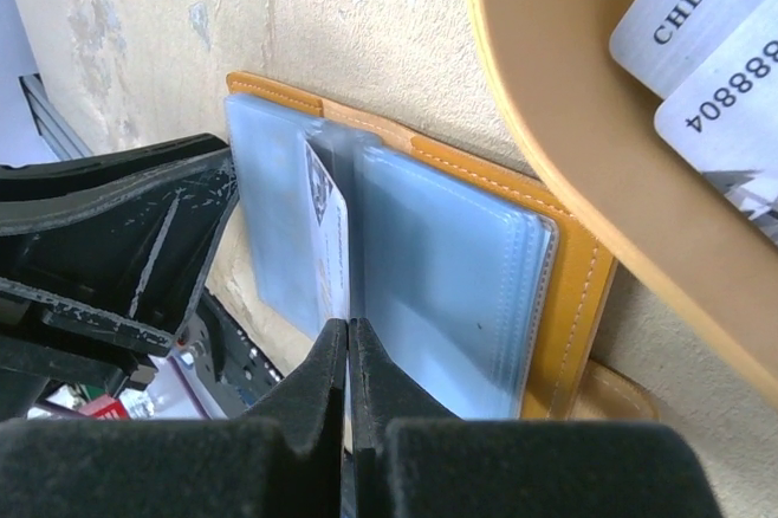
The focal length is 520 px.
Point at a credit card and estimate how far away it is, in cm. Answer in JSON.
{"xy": [752, 115], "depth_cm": 6.2}
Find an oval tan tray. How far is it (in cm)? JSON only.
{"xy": [759, 310], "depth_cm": 5.9}
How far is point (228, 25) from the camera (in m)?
0.190
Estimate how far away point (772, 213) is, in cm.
6.4
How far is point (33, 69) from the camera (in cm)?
52.8
